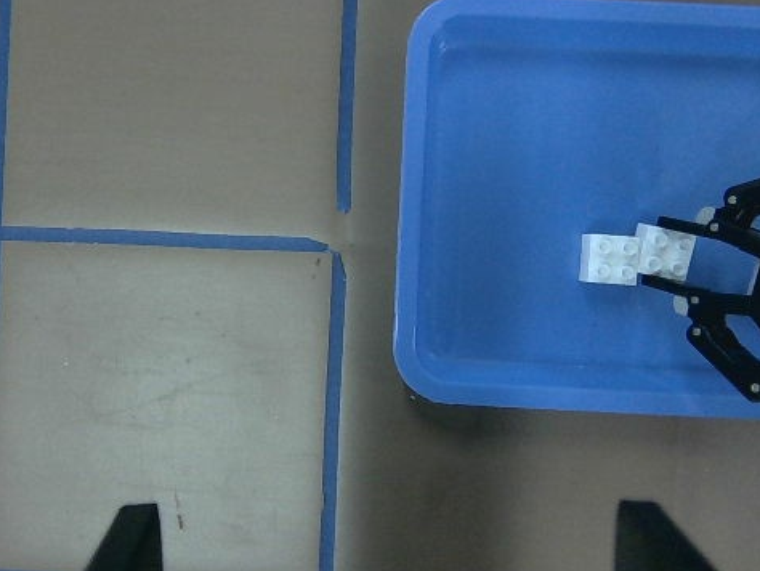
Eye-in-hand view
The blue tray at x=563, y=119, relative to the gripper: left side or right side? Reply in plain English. The lateral correction needed for the blue tray at x=563, y=119 is to the right.
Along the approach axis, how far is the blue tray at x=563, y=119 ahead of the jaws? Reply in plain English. For the fingertips to be even with the blue tray at x=563, y=119, the arm must advance 365 millimeters.
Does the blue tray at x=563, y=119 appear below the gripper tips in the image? No.
